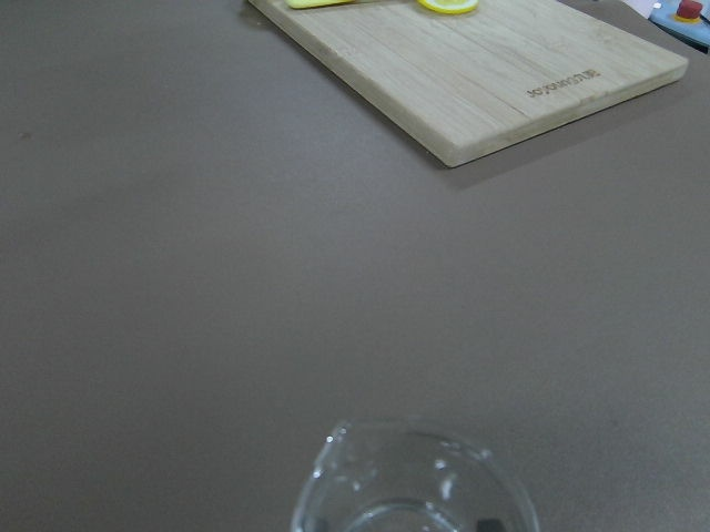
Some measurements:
Depth to the spot at (526, 438), please. Measure in cm.
Answer: 20.5
how far the spot at (164, 448) from the spot at (225, 418)
Measure in cm.
Answer: 2.5
From this vantage point, how far off is the spot at (592, 304), in cm?
Answer: 25.3
Camera distance of the spot at (171, 362), in cm?
Answer: 22.4
Check which of the spot at (42, 355) and the spot at (271, 79) is farther from the camera.
Answer: spot at (271, 79)
What's the camera depth reading for the spot at (164, 448), in cm?
Answer: 19.8
